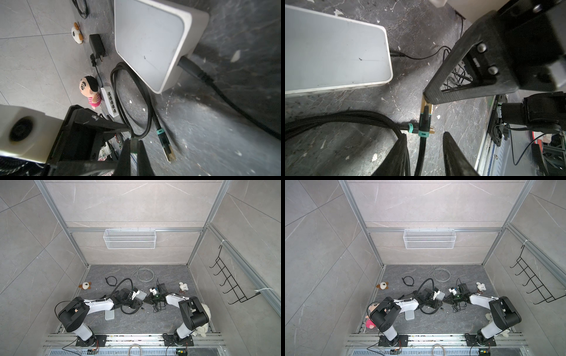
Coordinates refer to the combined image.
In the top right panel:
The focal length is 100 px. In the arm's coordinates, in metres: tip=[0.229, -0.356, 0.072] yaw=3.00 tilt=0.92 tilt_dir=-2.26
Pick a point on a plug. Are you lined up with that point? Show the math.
Plug: pixel (425, 122)
Going straight down, the gripper lands at: (422, 139)
Offset right in the image ~ 0.001 m
Offset up in the image ~ 0.015 m
Image right, in the arm's axes = (cos(yaw), sin(yaw)) = (cos(3.00), sin(3.00)) = (-0.990, 0.141)
Image up, in the arm's axes = (-sin(yaw), cos(yaw)) = (-0.141, -0.990)
Move = offset right * image right + offset up * image up = 0.001 * (-0.990, 0.141) + 0.015 * (-0.141, -0.990) = (-0.003, -0.015) m
Goal = tip + move = (0.229, -0.356) + (-0.003, -0.015) = (0.226, -0.371) m
Length of the move = sqrt((-0.003)**2 + (-0.015)**2) = 0.015 m
Lined up (within 0.02 m)? 0.015 < 0.02, so yes
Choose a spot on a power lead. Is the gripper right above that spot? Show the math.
Power lead: pixel (422, 58)
Going straight down, the gripper lands at: (422, 139)
Offset right in the image ~ 0.032 m
Offset up in the image ~ 0.118 m
Image right, in the arm's axes = (cos(yaw), sin(yaw)) = (cos(3.00), sin(3.00)) = (-0.990, 0.141)
Image up, in the arm's axes = (-sin(yaw), cos(yaw)) = (-0.141, -0.990)
Move = offset right * image right + offset up * image up = 0.032 * (-0.990, 0.141) + 0.118 * (-0.141, -0.990) = (-0.048, -0.112) m
Goal = tip + move = (0.229, -0.356) + (-0.048, -0.112) = (0.181, -0.468) m
Length of the move = sqrt((-0.048)**2 + (-0.112)**2) = 0.122 m
Lined up (within 0.02 m)? 0.122 >= 0.02, so no
